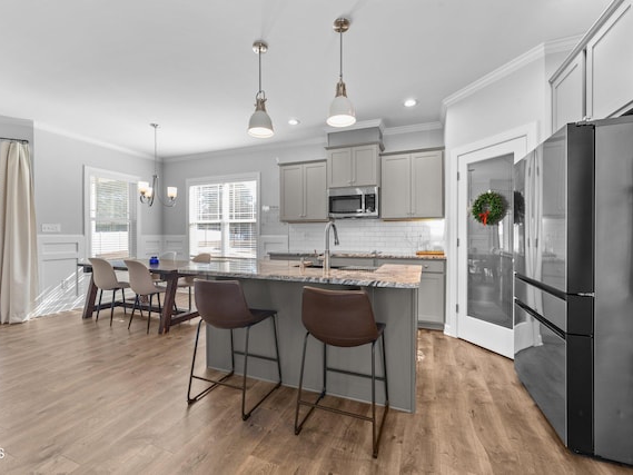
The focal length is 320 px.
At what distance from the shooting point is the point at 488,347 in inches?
125

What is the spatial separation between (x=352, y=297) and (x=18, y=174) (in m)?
5.09

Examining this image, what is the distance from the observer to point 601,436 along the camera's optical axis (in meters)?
1.61

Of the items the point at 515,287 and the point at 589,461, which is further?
the point at 515,287

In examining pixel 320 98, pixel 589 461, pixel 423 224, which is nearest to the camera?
pixel 589 461

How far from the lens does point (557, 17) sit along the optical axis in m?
2.35

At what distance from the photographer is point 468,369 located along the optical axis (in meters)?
2.74

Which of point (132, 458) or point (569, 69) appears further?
point (569, 69)

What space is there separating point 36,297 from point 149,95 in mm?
3302

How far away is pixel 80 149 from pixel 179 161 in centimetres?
166

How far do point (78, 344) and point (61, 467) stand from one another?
2207 mm

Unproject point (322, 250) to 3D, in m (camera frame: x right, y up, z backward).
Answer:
(0.10, -0.22, -5.20)

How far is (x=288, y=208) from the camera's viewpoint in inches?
200

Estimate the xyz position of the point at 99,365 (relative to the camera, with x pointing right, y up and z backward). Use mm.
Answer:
(-1936, -1144, -2866)

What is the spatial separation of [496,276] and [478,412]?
1544 millimetres

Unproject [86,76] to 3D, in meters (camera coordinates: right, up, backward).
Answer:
(-2.34, 1.64, -3.27)

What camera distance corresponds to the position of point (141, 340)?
11.6 feet

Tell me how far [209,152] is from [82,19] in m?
3.75

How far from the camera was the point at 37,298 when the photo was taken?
4.56 metres

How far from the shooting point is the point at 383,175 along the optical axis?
4408 millimetres

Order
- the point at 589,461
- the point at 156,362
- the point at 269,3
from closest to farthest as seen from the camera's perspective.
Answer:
1. the point at 589,461
2. the point at 269,3
3. the point at 156,362

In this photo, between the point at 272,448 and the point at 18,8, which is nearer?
the point at 272,448

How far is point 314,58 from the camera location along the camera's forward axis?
9.52 ft
